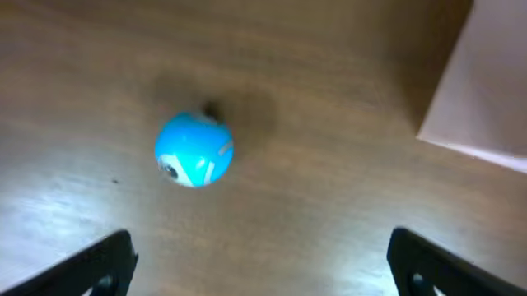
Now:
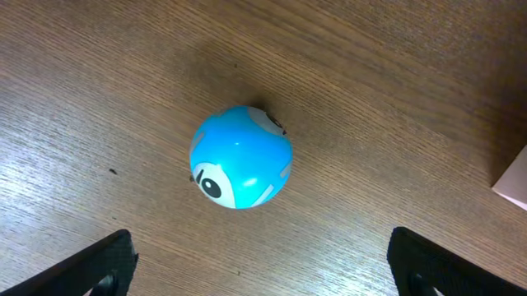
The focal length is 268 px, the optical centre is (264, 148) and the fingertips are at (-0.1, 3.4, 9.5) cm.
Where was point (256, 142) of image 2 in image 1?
[195, 133]
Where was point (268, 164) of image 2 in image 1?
[208, 147]
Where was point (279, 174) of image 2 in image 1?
[217, 152]
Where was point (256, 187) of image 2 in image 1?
[204, 166]
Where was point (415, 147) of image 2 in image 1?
[341, 117]
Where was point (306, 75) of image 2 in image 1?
[238, 80]
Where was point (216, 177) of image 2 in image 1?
[173, 163]
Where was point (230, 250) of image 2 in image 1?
[214, 228]
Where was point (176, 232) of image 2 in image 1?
[171, 221]
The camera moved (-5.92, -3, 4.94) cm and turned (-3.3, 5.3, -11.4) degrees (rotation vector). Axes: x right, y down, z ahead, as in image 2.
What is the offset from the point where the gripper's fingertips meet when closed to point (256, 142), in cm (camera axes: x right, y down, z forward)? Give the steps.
In image 1: (195, 133)
Lens distortion: small
Corrected for the turn = (195, 133) rotated by (3.3, -5.3, 11.4) degrees = (174, 101)
Parallax in x = 174 - 256 = -82 px
Pixels from centre = 174 - 264 = -90 px
Depth = (focal length * move right - pixels from centre * move ahead) / parallax = (268 * (-5.92) - (-90) * 4.94) / (-82) = (-1586.56 - (-444.6)) / (-82) = -1141.96 / (-82) = 13.9 cm
Right of the camera = (x - centre x) * depth / focal length = (256 - 264) * 13.9 / 268 = -0.4 cm
Down from the camera = (y - centre y) * depth / focal length = (142 - 148) * 13.9 / 268 = -0.3 cm
Offset = (right, down, depth) - fingertips = (-0.4, -0.3, 13.9) - (-0.1, 3.4, 9.5) = (-0.3, -3.7, 4.4) cm
Would closing now pinch that exact spot? no
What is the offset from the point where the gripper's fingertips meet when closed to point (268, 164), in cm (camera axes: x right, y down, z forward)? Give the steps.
In image 1: (208, 147)
Lens distortion: small
Corrected for the turn = (208, 147) rotated by (3.3, -5.3, 11.4) degrees = (184, 118)
Parallax in x = 184 - 268 = -84 px
Pixels from centre = 184 - 264 = -80 px
Depth = (focal length * move right - pixels from centre * move ahead) / parallax = (268 * (-5.92) - (-80) * 4.94) / (-84) = (-1586.56 - (-395.2)) / (-84) = -1191.36 / (-84) = 14.2 cm
Right of the camera = (x - centre x) * depth / focal length = (268 - 264) * 14.2 / 268 = 0.2 cm
Down from the camera = (y - centre y) * depth / focal length = (164 - 148) * 14.2 / 268 = 0.8 cm
Offset = (right, down, depth) - fingertips = (0.2, 0.8, 14.2) - (-0.1, 3.4, 9.5) = (0.3, -2.6, 4.7) cm
Would closing now pinch that exact spot? no
